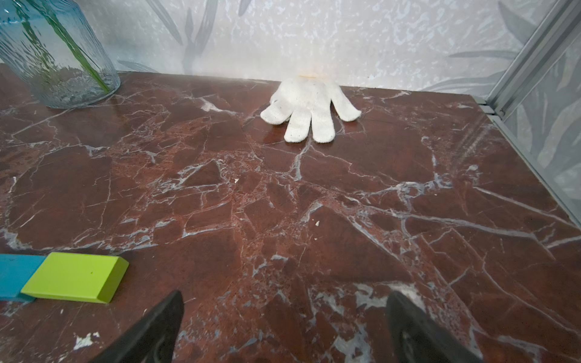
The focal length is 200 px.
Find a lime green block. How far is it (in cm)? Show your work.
Location: (71, 276)
Opposite edges: (73, 300), (76, 253)
Apparent size = √((76 − 73)² + (300 − 253)²) = 47 px
Actual size ≈ 3.5 cm
Depth = focal length × actual size / apparent size = 200 × 3.5 / 47 = 14.9 cm
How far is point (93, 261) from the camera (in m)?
0.166
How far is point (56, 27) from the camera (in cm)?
29.2
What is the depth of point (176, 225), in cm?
20.2
